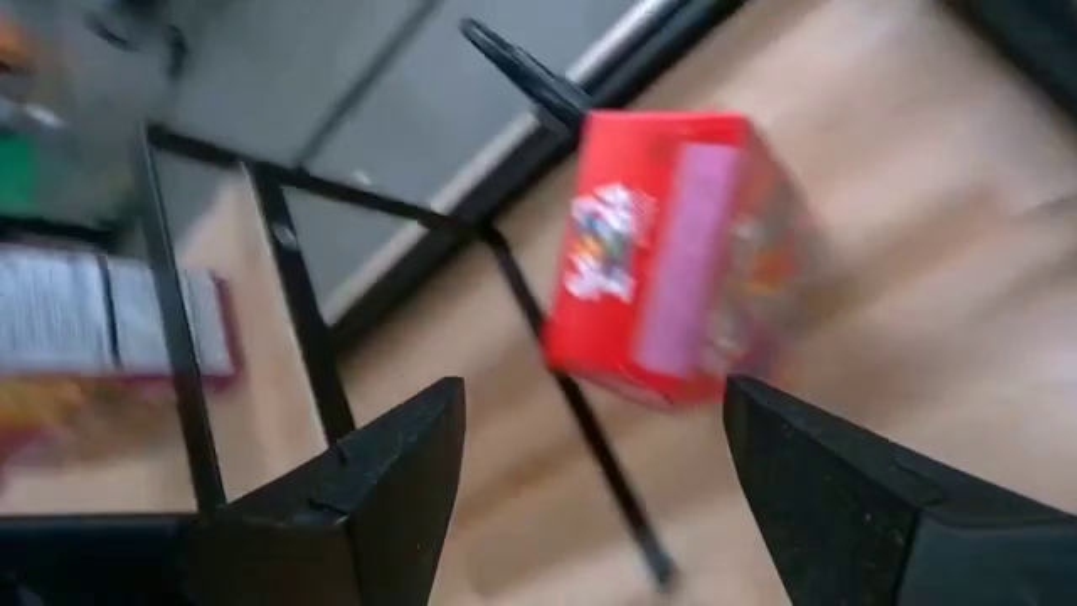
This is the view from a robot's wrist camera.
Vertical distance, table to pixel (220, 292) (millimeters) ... 152
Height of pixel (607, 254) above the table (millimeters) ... 118
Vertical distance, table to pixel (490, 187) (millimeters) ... 17
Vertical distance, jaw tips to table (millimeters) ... 147
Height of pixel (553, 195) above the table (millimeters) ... 0
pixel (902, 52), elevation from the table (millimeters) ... 0
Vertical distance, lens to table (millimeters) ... 244
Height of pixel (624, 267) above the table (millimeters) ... 118
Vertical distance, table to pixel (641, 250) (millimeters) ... 117
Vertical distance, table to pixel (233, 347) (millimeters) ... 152
